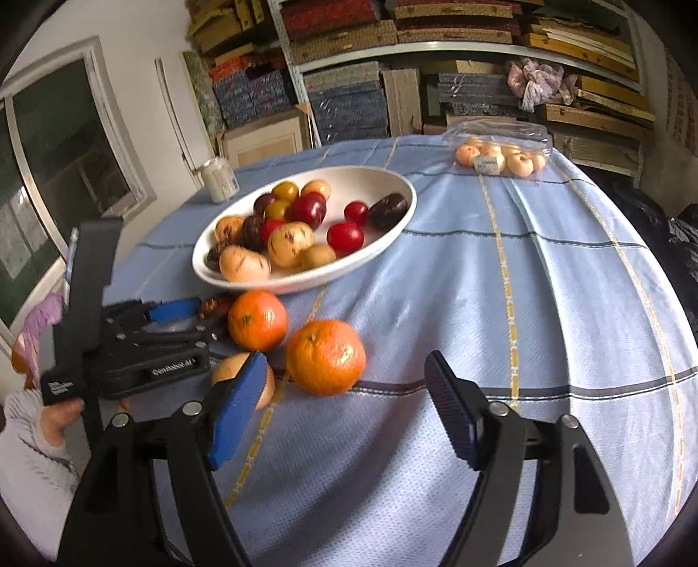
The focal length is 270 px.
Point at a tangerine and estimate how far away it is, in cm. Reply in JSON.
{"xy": [326, 355], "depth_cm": 14.2}
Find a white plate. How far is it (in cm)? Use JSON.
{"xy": [364, 184], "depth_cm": 33.7}
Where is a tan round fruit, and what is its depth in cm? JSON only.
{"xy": [241, 264], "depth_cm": 20.7}
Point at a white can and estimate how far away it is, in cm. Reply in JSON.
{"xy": [217, 172], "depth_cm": 44.7}
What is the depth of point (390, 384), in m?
0.16
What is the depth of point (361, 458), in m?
0.13
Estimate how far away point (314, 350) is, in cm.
14.3
